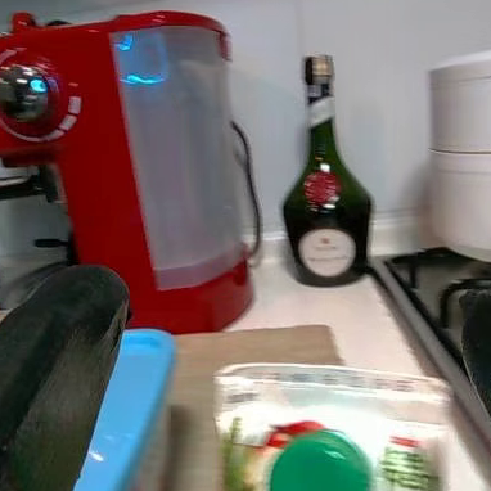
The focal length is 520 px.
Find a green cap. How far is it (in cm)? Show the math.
Location: (321, 482)
Edges: (269, 487), (372, 487)
Size in the image = 372 - 269 = 103 px
True size ≈ 3.0 cm
Depth = focal length × true size / size in the image = 520 × 3.0 / 103 = 15.1 cm
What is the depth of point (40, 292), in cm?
8.0
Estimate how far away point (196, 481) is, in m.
0.285
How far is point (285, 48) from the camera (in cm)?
62.9
